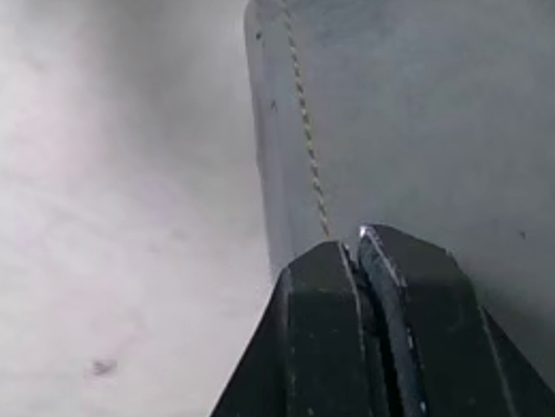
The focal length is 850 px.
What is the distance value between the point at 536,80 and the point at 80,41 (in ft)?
0.398

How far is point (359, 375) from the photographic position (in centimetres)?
6.9

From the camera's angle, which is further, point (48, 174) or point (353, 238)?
point (48, 174)

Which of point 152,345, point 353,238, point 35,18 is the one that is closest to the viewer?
point 353,238

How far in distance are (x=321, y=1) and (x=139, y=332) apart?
69 millimetres

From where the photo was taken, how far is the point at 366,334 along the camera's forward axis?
0.250 feet

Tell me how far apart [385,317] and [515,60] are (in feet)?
0.191

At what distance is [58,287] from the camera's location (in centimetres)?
16.9

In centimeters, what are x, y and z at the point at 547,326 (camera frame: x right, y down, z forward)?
(3.2, 1.4, 10.0)

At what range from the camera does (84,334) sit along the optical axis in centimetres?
16.2

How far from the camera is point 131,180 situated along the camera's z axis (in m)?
0.178

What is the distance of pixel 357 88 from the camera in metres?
0.126

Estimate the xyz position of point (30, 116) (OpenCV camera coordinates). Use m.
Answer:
(-0.057, -0.021, 0.197)

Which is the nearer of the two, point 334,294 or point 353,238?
point 334,294

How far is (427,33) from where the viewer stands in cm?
13.0

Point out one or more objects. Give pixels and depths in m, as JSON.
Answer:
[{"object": "case", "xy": [502, 110], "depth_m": 0.119}]

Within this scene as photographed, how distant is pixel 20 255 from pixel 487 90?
0.104m

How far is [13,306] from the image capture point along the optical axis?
0.558 feet
